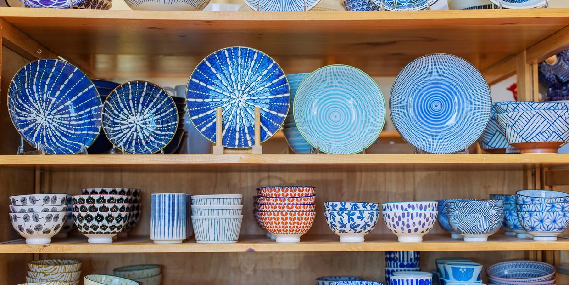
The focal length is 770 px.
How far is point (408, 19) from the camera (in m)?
1.89
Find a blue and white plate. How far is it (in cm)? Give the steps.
Pixel: (238, 95)
Edges: (186, 95), (289, 94)
Size in pixels = √((289 − 186)² + (95 − 94)²) = 103 px
Physical size ≈ 26.5 cm
Depth = focal length × physical size ÷ size in pixels = 770 × 26.5 ÷ 103 = 198.1 cm
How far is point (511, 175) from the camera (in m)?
2.23
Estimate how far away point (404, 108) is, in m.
2.02
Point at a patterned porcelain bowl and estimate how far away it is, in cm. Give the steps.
Pixel: (476, 225)
Edges: (450, 225), (501, 225)
Size in pixels = 501 − 450 = 51 px
Physical size ≈ 12.5 cm
Depth = focal length × physical size ÷ size in pixels = 770 × 12.5 ÷ 51 = 188.7 cm
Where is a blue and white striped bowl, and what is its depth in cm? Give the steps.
Pixel: (217, 200)
Edges: (192, 200), (242, 199)
Size in pixels = √((242 − 192)² + (200 − 199)²) = 50 px
Physical size ≈ 12.6 cm
Depth = focal length × physical size ÷ size in pixels = 770 × 12.6 ÷ 50 = 194.0 cm
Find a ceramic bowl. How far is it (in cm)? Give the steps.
Pixel: (286, 200)
Edges: (256, 201), (315, 200)
Size in pixels = √((315 − 256)² + (201 − 200)²) = 59 px
Physical size ≈ 14.5 cm
Depth = focal length × physical size ÷ size in pixels = 770 × 14.5 ÷ 59 = 189.2 cm
